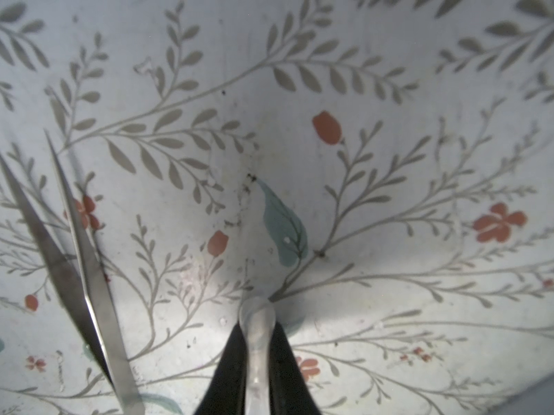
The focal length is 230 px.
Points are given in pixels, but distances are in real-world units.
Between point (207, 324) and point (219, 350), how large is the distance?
0.014 m

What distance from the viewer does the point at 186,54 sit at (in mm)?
59

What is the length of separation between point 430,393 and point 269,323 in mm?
84

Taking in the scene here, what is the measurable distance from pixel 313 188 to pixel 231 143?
0.094 ft

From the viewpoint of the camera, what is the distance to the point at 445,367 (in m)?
0.107

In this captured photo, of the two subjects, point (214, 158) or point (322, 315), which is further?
point (322, 315)

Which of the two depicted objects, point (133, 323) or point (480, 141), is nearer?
point (480, 141)

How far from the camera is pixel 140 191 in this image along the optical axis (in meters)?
0.073

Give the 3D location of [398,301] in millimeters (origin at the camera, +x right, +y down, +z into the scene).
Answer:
(45, 33, 93)

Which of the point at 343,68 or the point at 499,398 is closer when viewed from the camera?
the point at 343,68

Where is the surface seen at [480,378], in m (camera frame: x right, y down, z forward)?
(0.087, 0.069, 0.110)

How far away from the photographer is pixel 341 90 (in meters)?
0.064

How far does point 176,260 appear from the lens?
83 millimetres

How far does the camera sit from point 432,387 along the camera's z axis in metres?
0.112

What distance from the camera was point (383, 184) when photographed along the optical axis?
0.246ft

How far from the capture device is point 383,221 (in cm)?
8.0
